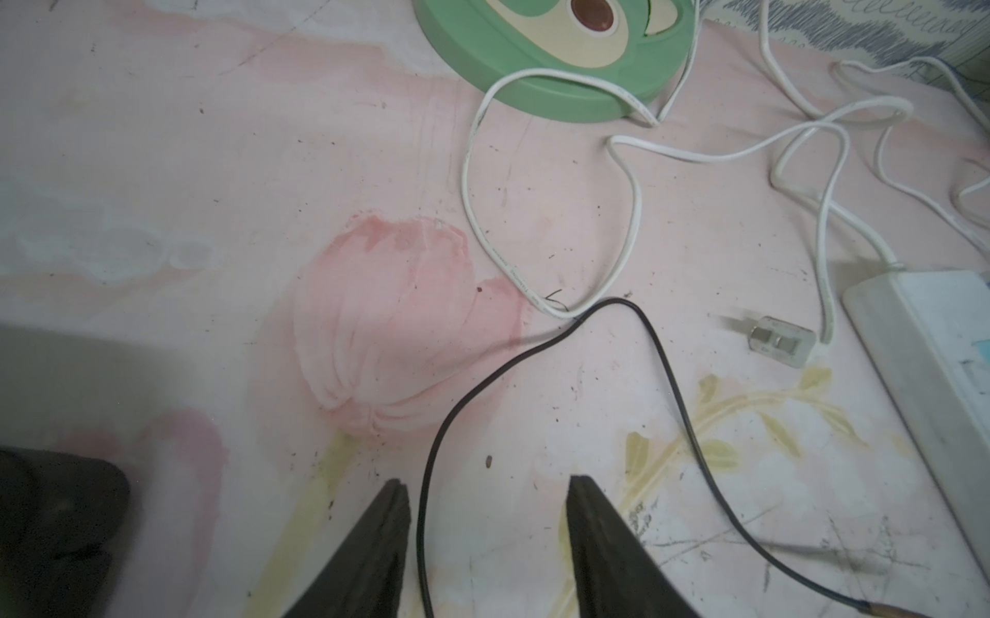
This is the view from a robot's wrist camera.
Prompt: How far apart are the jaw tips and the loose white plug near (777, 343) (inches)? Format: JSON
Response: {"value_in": 7.7}

